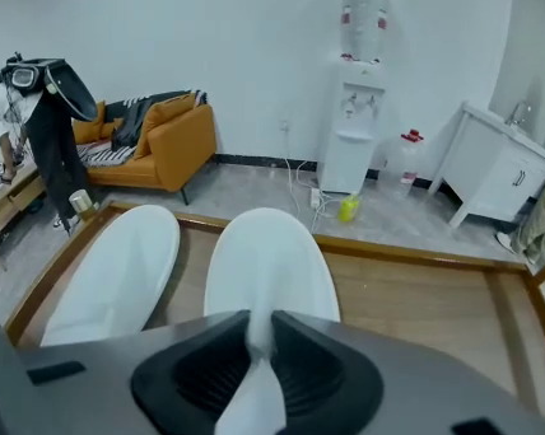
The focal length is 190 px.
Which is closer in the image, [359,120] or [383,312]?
[383,312]

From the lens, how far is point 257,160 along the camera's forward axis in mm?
1614

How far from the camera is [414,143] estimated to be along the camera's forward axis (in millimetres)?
1083

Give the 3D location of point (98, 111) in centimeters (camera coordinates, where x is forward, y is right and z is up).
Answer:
(128.0, -161.8, 101.9)

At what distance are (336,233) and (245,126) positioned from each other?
41.72 inches

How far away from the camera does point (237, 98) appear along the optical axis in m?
1.288

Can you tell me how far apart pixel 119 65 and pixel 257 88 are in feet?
4.185

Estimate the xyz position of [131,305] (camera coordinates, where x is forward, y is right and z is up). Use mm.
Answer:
(131, -119, -75)

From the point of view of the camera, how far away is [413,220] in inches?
46.93

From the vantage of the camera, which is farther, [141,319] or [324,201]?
[324,201]

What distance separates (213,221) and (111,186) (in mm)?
1916

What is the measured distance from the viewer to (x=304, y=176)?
1518 mm

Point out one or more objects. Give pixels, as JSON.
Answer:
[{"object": "water dispenser", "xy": [363, 89]}]

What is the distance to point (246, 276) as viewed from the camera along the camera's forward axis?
0.459ft

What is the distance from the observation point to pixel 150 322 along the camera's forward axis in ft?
0.433

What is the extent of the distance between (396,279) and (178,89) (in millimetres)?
1773

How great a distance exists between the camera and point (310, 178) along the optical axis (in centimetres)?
149.3

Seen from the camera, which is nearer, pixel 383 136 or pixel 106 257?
pixel 106 257
